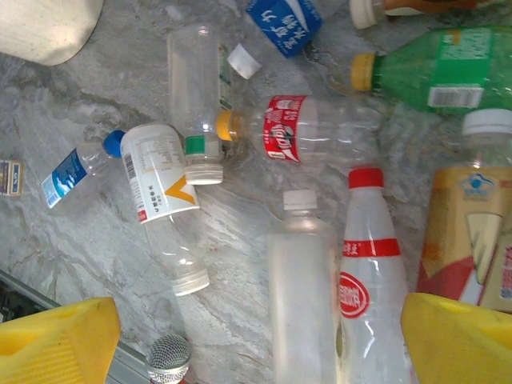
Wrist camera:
To move the white barcode label located at 443,96 to the centre of the picture, should it be slid right or left?
=> left
Someone faces the lens and wants the frosted white-capped bottle located at 302,272. Starting from the white barcode label located at 443,96, which way should they reach, their left or right?
=> right
